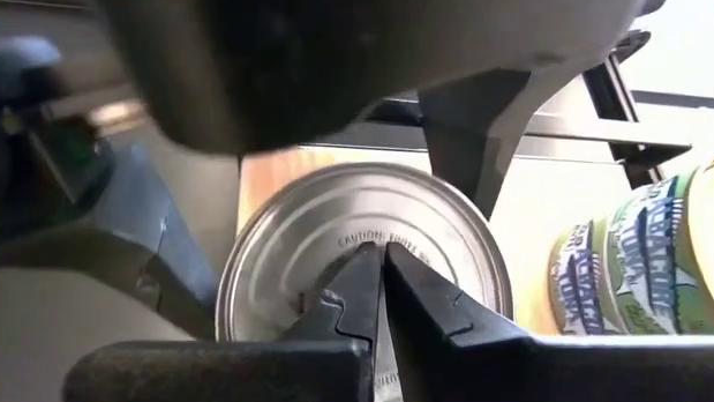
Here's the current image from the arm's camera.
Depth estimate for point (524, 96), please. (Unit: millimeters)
Depth: 96 millimetres.
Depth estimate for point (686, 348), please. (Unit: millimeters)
Depth: 35 millimetres.
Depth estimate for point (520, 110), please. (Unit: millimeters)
Depth: 103 millimetres.
